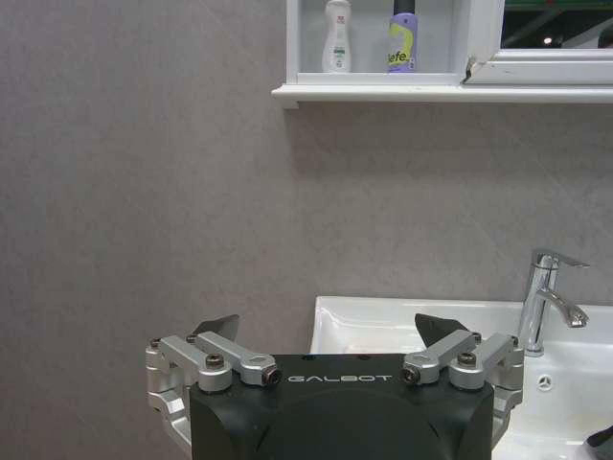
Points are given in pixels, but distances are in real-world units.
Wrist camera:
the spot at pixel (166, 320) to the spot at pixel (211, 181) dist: 323 mm
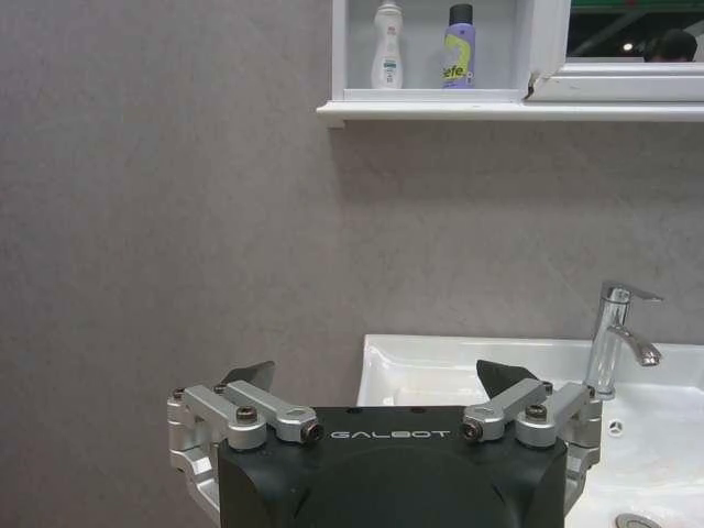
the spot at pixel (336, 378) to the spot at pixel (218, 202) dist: 396 mm
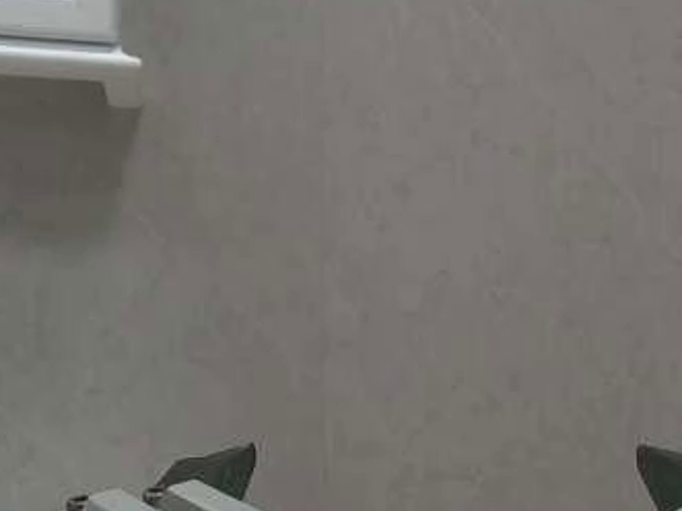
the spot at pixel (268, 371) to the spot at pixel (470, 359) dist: 203 mm
